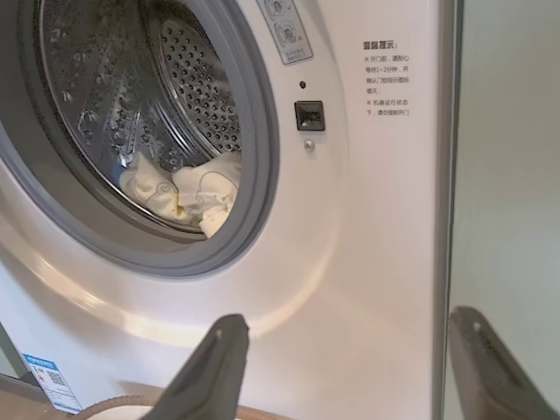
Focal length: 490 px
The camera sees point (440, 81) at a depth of 301 mm.
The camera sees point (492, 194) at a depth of 316 mm.
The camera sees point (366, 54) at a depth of 313 mm.
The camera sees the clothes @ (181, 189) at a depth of 579 mm.
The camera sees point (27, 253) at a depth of 600 mm.
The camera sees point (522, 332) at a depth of 353 mm.
